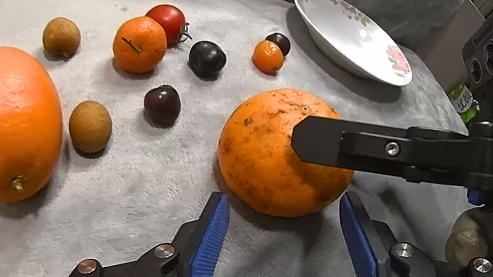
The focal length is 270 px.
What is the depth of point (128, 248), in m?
0.099
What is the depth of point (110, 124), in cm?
12.0
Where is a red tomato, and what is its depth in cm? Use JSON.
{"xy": [168, 16], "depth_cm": 17.5}
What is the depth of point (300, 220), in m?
0.153
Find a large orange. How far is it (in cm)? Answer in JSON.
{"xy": [259, 164], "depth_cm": 11.8}
